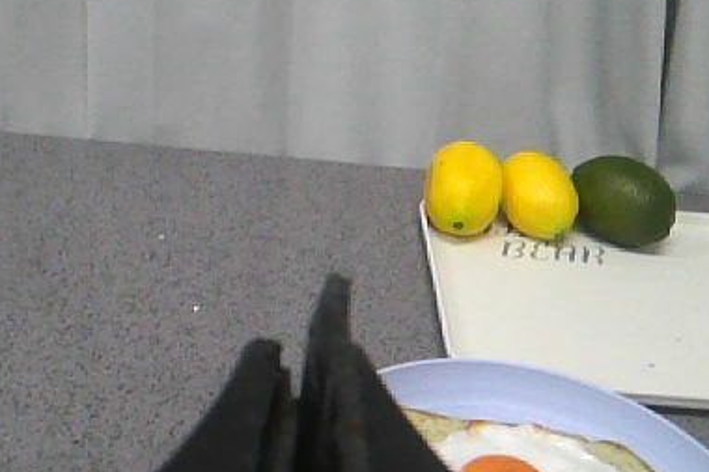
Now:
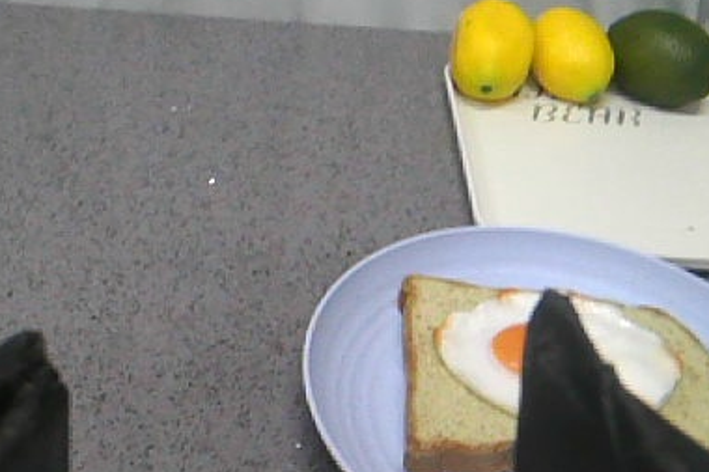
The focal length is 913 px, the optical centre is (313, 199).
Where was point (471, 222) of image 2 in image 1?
[442, 354]
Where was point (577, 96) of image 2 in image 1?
[544, 233]
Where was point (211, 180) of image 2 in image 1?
[195, 307]
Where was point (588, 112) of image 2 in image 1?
[555, 250]
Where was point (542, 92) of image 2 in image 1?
[511, 229]
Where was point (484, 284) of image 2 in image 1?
[453, 415]
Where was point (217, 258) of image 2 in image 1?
[198, 384]
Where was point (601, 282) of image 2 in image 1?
[565, 416]
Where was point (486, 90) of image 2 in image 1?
[458, 226]
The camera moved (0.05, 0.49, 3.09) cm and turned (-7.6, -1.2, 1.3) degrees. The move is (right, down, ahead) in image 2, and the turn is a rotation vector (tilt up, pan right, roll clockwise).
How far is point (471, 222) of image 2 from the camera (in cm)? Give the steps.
Match in image 1: (442, 354)
Lens distortion: small
With the camera's turn undone = (442, 354) rotated by (7.6, 1.2, -1.3) degrees = (462, 229)
Parallax in x = 462 − 471 = -9 px, too small to triangulate
Depth ≈ 55.4 cm
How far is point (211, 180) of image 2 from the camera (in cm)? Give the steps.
Match in image 1: (195, 307)
Lens distortion: small
With the camera's turn undone = (195, 307) rotated by (7.6, 1.2, -1.3) degrees = (216, 188)
Parallax in y = 188 − 180 = 8 px, too small to triangulate
Depth ≈ 58.4 cm
